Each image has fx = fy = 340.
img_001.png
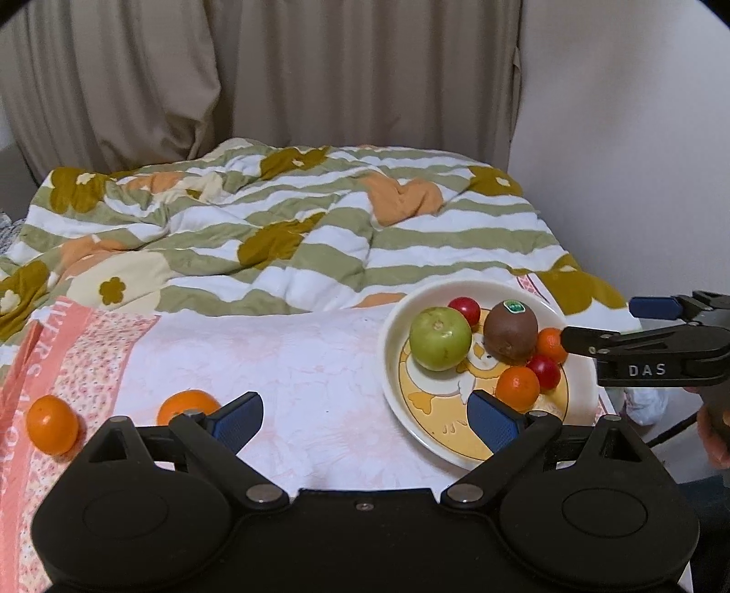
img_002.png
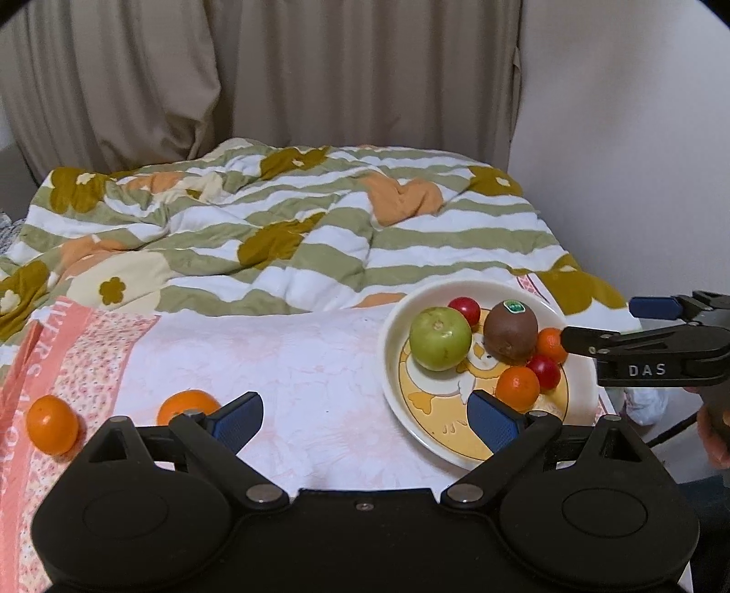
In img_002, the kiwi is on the right.
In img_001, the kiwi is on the right.
